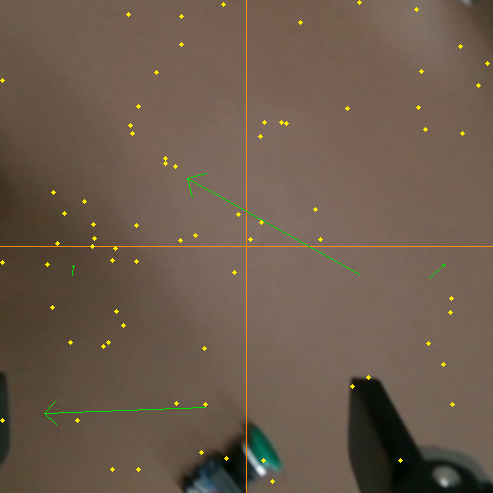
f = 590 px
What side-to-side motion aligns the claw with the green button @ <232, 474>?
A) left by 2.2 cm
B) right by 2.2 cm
B
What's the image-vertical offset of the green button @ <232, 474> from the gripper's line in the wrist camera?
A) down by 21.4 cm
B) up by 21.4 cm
A
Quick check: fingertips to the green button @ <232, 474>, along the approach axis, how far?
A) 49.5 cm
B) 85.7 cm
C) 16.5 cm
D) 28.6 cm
D
